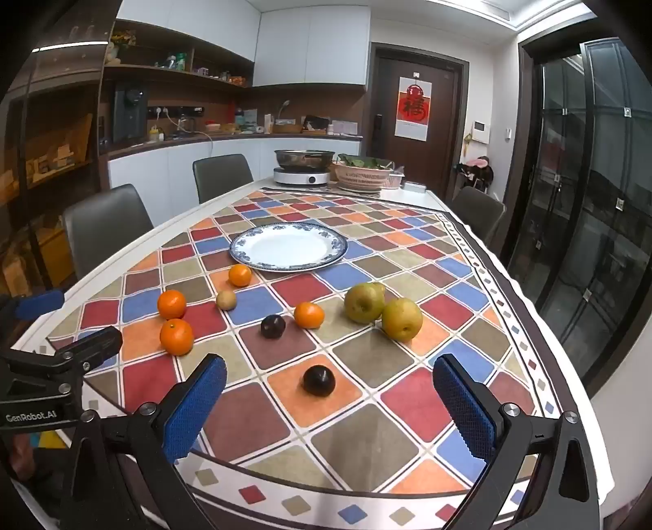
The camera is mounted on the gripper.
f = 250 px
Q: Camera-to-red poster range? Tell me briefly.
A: Approximately 198.4 cm.
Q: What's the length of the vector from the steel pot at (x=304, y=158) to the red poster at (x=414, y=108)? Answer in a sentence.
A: It comes to 190.0 cm.
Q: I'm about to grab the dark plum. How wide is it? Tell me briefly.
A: Around 3.1 cm, I'd say.
